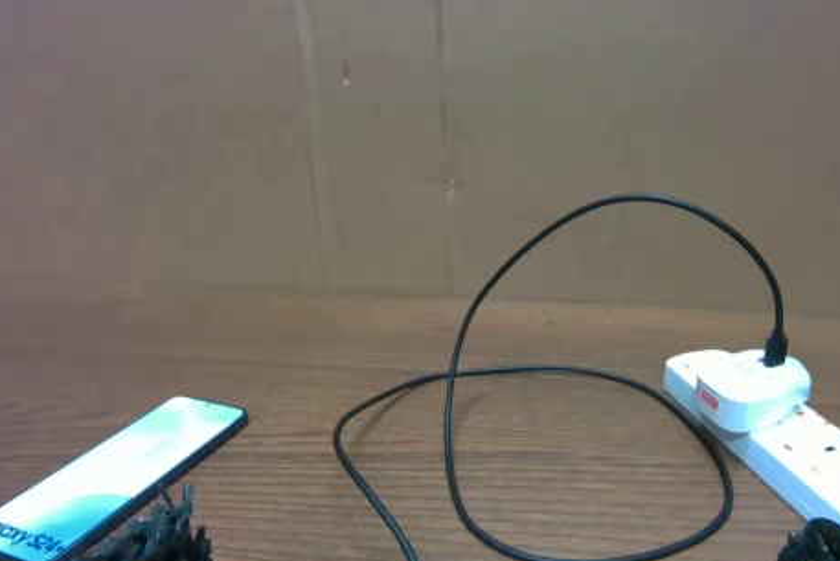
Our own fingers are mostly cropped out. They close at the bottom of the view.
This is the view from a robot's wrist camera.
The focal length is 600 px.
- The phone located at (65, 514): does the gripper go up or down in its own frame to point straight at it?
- Down
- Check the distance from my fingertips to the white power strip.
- 30.3cm
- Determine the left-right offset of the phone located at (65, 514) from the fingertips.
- Left by 26.3cm
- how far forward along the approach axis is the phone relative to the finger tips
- 19.8cm
